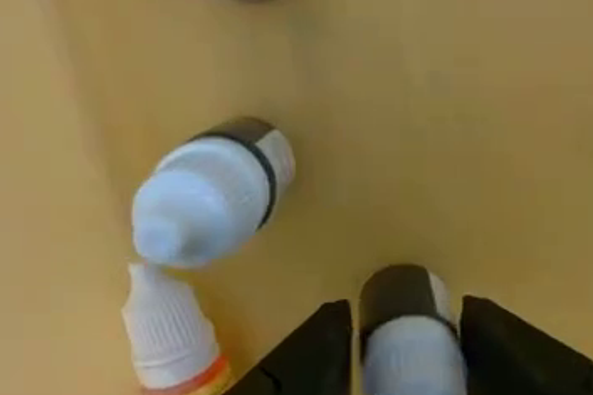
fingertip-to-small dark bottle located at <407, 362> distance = 0.022 m
